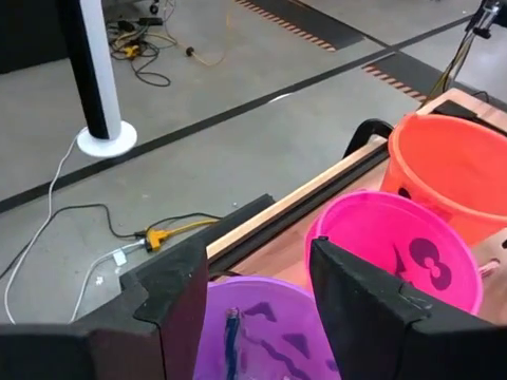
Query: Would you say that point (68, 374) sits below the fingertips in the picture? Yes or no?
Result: yes
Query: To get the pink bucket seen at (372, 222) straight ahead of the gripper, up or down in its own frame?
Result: down
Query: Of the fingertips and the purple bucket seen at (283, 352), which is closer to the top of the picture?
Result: the fingertips
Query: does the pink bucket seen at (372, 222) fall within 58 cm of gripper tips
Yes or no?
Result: yes
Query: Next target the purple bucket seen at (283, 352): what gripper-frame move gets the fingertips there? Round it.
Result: right by 4 cm, down by 18 cm, forward by 14 cm
